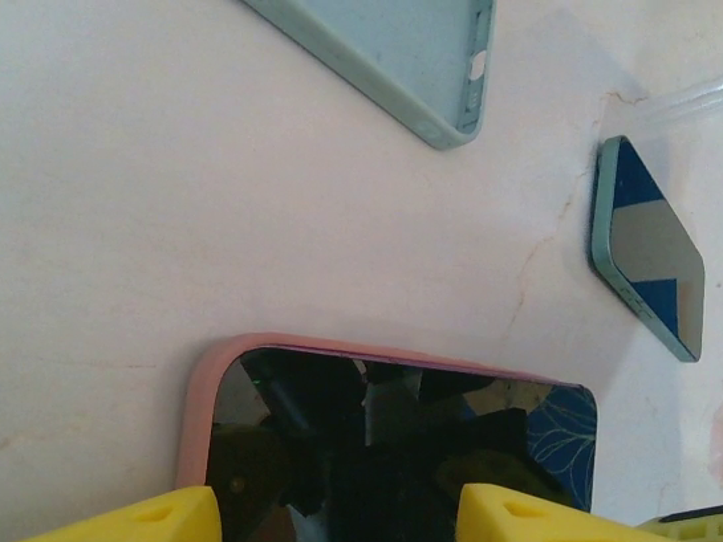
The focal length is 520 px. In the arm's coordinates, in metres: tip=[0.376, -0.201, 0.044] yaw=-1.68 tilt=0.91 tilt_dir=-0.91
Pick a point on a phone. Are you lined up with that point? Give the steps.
Phone: pixel (644, 255)
Where the gripper would land, going straight down: (277, 496)
Gap right in the image ≈ 0.216 m
Gap up in the image ≈ 0.084 m
Image right, in the arm's axes = (cos(yaw), sin(yaw)) = (cos(-1.68), sin(-1.68)) = (-0.109, -0.994)
Image up, in the arm's axes = (-sin(yaw), cos(yaw)) = (0.994, -0.109)
Move = gap right × image right + gap up × image up = 0.216 × (-0.109, -0.994) + 0.084 × (0.994, -0.109) = (0.060, -0.224) m
New position = tip + move = (0.376, -0.201) + (0.060, -0.224) = (0.436, -0.425) m
Length of the move = √(0.060² + (-0.224)²) = 0.232 m
Lined up (within 0.02 m)? 0.232 ≥ 0.02, so no
